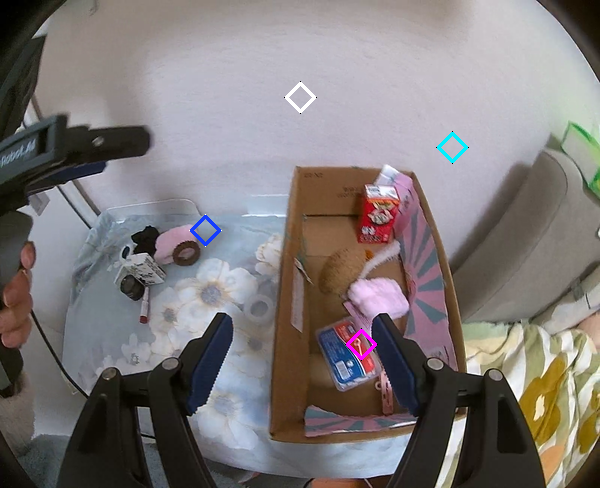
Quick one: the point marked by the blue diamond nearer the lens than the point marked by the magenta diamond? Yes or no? No.
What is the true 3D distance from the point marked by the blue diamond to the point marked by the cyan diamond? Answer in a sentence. The straight-line distance between the point marked by the blue diamond and the point marked by the cyan diamond is 386 millimeters.
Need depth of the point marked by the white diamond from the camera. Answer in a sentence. The point marked by the white diamond sits 214 millimeters from the camera.
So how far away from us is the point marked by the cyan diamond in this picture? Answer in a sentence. The distance between the lens and the point marked by the cyan diamond is 228 millimeters.
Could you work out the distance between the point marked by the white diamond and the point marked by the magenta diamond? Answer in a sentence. The actual distance between the point marked by the white diamond and the point marked by the magenta diamond is close to 274 millimeters.
